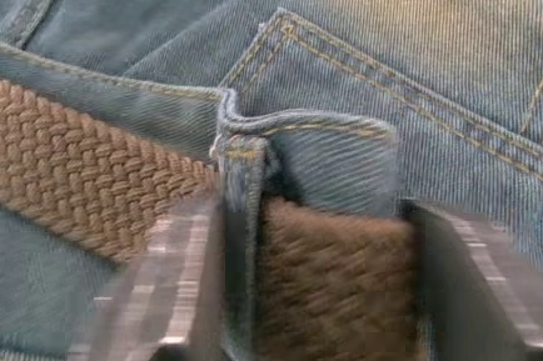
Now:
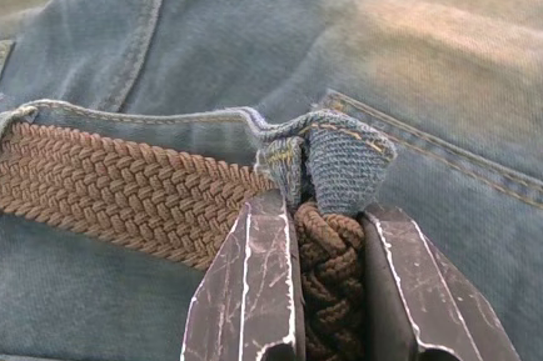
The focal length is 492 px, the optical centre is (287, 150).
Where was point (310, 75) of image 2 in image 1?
out of view
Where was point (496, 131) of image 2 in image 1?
[462, 68]
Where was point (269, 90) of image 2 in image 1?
[213, 4]
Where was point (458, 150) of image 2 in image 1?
[418, 87]
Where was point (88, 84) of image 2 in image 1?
out of view
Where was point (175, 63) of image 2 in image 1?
out of view
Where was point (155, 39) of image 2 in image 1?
out of view
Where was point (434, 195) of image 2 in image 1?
hidden
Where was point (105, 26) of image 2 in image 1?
out of view
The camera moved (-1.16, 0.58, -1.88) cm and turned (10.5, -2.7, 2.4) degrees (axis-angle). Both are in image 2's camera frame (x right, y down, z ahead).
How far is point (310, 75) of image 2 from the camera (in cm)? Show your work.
Match in image 1: out of view, so can't triangulate
Depth ≈ 18.6 cm
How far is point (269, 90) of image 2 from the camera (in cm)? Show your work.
Match in image 1: (213, 4)
Lens distortion: small
With the camera's turn undone = (213, 4) rotated by (-10.5, 2.7, -2.4) degrees = (235, 101)
Disparity in x = 235 - 269 = -34 px
Pixels from centre = 235 - 287 = -52 px
Depth = (focal length × move right - pixels from centre × move ahead) / disparity = (492 × (-1.16) - (-52) × (-1.88)) / (-34) = (-570.72 - 97.76) / (-34) = -668.48 / (-34) = 19.7 cm
